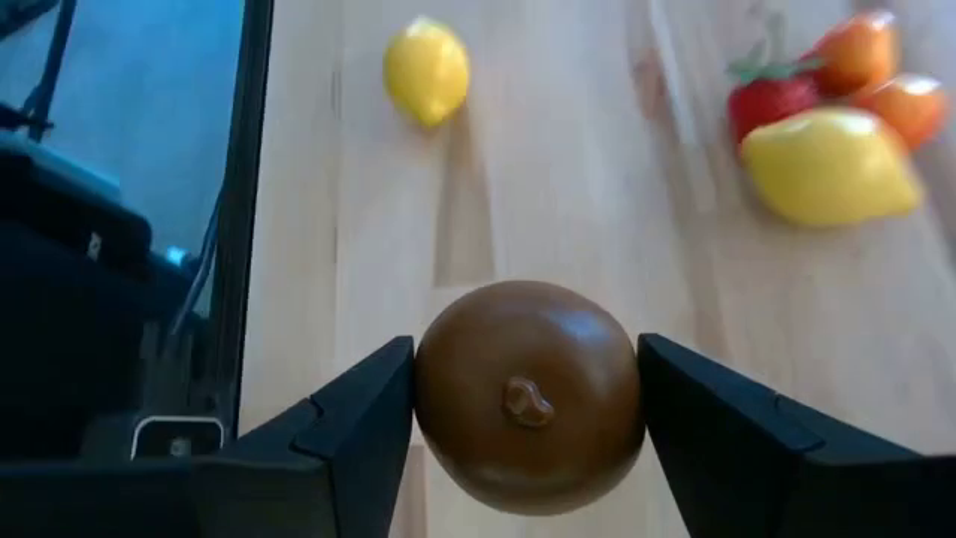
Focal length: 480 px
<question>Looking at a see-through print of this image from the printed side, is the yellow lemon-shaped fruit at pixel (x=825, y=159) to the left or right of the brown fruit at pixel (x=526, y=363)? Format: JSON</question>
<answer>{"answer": "right"}</answer>
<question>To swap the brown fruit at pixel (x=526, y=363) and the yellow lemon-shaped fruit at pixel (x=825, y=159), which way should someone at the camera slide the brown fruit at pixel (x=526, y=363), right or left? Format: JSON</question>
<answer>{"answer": "right"}</answer>
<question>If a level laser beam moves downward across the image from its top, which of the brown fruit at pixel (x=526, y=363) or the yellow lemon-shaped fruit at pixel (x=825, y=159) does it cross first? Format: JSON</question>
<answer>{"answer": "the yellow lemon-shaped fruit"}</answer>
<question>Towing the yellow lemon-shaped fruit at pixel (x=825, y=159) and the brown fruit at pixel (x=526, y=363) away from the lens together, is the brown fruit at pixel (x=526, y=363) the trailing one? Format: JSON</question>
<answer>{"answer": "yes"}</answer>
